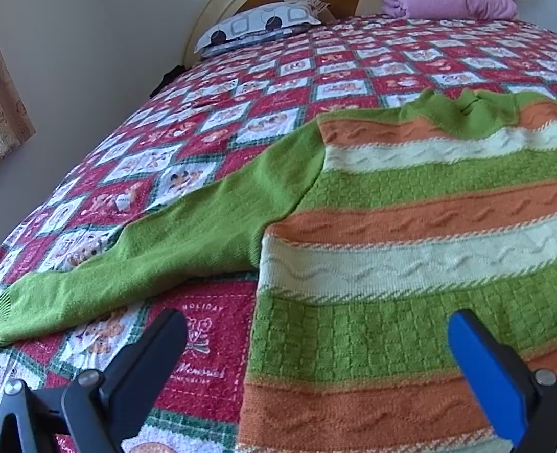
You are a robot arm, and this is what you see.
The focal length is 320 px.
[INFO] depth at the quilt located at (232, 117) (inches): 18
[INFO] depth offset the pillow located at (262, 23) relative to the sweater located at (452, 241) (inches): 40
[INFO] spatial distance the pillow located at (262, 23) to the quilt located at (232, 117) (inches): 40
[INFO] which farther the point at (153, 130) vs the point at (388, 384): point at (153, 130)
